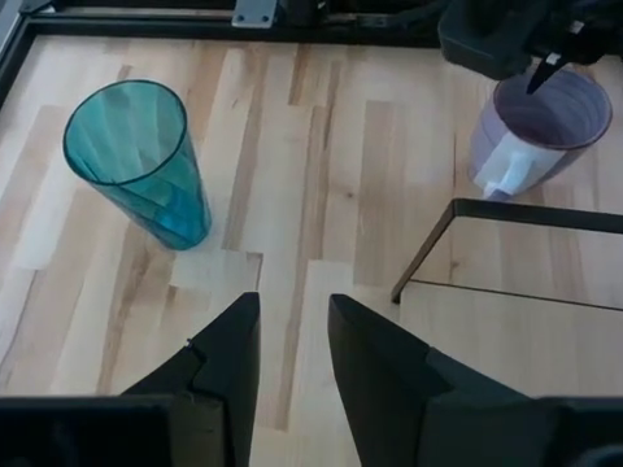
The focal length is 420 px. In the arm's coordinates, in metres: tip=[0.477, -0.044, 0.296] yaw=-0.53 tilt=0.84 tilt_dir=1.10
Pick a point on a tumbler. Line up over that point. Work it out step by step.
Tumbler: at (136, 155)
Spot straight below the gripper: (293, 416)
Error right in the picture ~ -0.132 m
Error up in the picture ~ 0.209 m
Picture right, in the arm's axes = (cos(yaw), sin(yaw)) = (cos(-0.53), sin(-0.53)) = (0.863, -0.506)
Picture up, in the arm's axes = (-sin(yaw), cos(yaw)) = (0.506, 0.863)
Move = error right * picture right + error up * picture up = -0.132 * (0.863, -0.506) + 0.209 * (0.506, 0.863) = (-0.008, 0.247) m
Goal = tip + move = (0.477, -0.044) + (-0.008, 0.247) = (0.469, 0.203) m
Length of the move = sqrt((-0.008)**2 + 0.247**2) = 0.247 m
Lined up to begin with (within 0.02 m)? 0.247 >= 0.02, so no
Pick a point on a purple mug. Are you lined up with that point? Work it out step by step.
Purple mug: at (540, 123)
Spot straight below the gripper: (293, 416)
Error right in the picture ~ 0.238 m
Error up in the picture ~ 0.241 m
Picture right, in the arm's axes = (cos(yaw), sin(yaw)) = (cos(-0.53), sin(-0.53)) = (0.863, -0.506)
Picture up, in the arm's axes = (-sin(yaw), cos(yaw)) = (0.506, 0.863)
Move = error right * picture right + error up * picture up = 0.238 * (0.863, -0.506) + 0.241 * (0.506, 0.863) = (0.327, 0.088) m
Goal = tip + move = (0.477, -0.044) + (0.327, 0.088) = (0.804, 0.044) m
Length of the move = sqrt(0.327**2 + 0.088**2) = 0.339 m
Lined up (within 0.02 m)? 0.339 >= 0.02, so no
